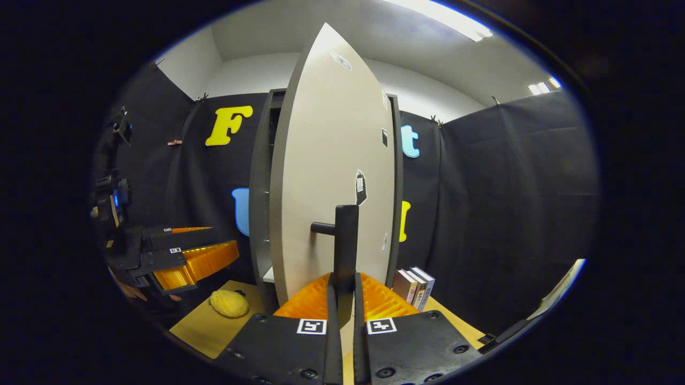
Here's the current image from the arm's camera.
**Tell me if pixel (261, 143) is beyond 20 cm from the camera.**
Yes.

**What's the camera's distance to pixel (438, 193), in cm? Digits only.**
102.1

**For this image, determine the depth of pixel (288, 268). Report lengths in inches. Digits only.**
4.1

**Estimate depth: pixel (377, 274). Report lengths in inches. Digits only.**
11.5

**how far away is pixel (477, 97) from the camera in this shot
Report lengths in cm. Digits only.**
141.5

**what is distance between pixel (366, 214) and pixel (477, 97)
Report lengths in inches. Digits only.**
95.1

